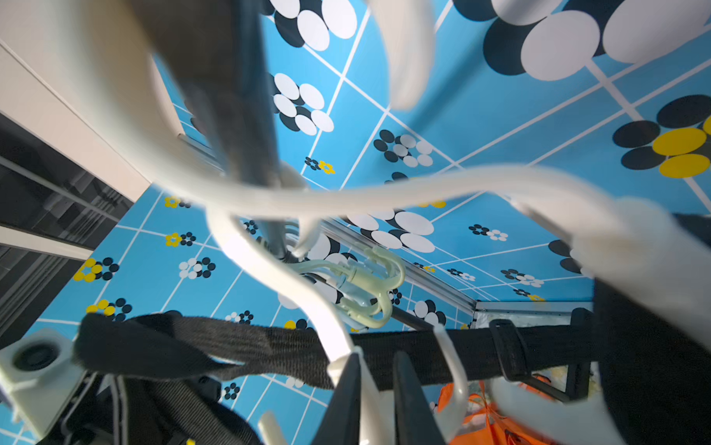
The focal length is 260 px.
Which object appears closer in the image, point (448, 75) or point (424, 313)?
point (448, 75)

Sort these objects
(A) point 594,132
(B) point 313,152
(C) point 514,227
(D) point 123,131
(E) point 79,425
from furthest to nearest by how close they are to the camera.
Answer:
(B) point 313,152 → (C) point 514,227 → (A) point 594,132 → (E) point 79,425 → (D) point 123,131

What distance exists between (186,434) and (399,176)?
0.396 m

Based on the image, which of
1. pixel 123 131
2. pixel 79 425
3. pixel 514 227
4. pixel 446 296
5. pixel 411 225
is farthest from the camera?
pixel 446 296

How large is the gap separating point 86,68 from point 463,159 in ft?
1.226

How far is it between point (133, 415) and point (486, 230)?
0.500 m

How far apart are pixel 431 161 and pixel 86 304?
0.749 m

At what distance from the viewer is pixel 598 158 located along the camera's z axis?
0.905 feet

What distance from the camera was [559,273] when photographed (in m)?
0.478

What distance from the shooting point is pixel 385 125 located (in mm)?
376

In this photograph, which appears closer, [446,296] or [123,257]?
[123,257]

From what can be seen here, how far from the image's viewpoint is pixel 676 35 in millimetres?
177

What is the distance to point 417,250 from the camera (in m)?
0.675

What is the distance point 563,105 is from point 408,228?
14.67 inches

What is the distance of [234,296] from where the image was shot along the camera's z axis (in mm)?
666

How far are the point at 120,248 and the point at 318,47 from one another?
2.046 ft

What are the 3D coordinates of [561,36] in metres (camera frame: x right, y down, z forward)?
(0.174, -0.147, 0.209)

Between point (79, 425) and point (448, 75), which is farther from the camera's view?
point (448, 75)

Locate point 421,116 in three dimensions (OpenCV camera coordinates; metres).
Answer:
(0.089, -0.130, 0.337)

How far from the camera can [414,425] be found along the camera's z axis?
0.062 meters

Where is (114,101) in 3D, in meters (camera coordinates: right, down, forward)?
(-0.062, -0.030, 0.071)

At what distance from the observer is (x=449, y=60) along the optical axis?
0.266 meters

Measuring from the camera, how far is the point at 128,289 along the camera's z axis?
23.96 inches
